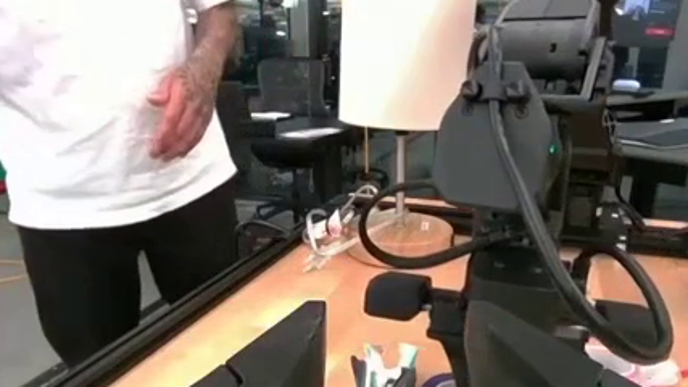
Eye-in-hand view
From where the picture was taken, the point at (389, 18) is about 23.0 inches away.
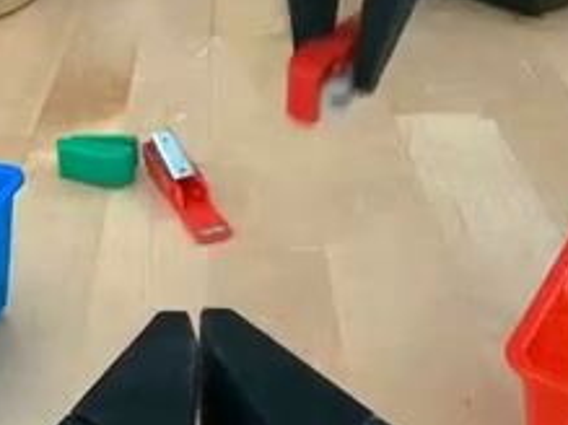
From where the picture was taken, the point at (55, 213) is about 14.8 inches away.
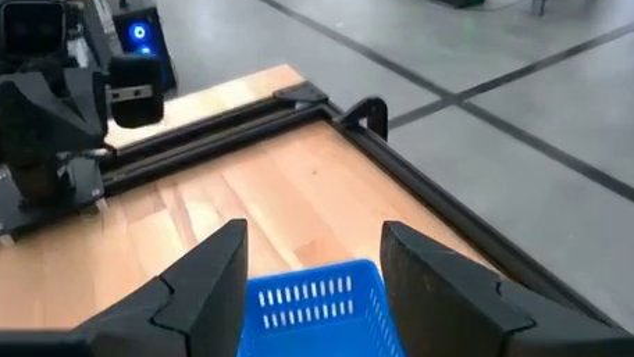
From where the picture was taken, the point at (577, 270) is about 56.5 inches away.
